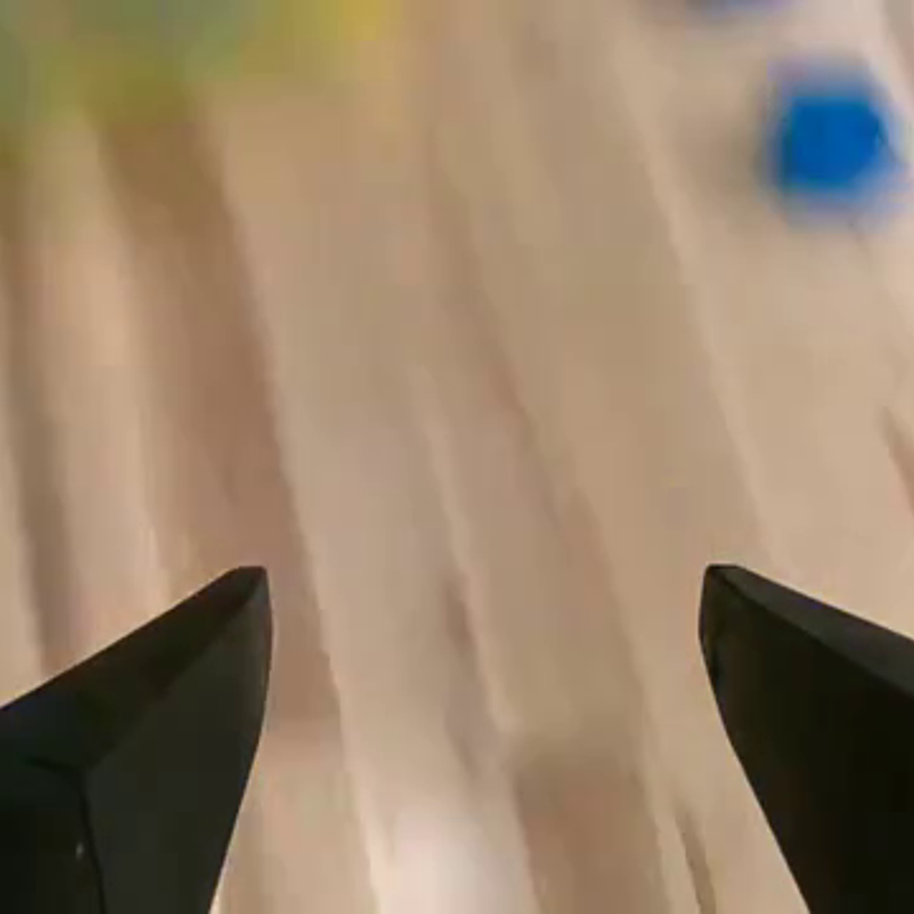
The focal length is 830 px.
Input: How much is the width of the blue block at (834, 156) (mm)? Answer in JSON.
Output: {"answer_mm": 36}
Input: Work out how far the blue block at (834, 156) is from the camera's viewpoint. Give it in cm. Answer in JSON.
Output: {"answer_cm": 24.7}
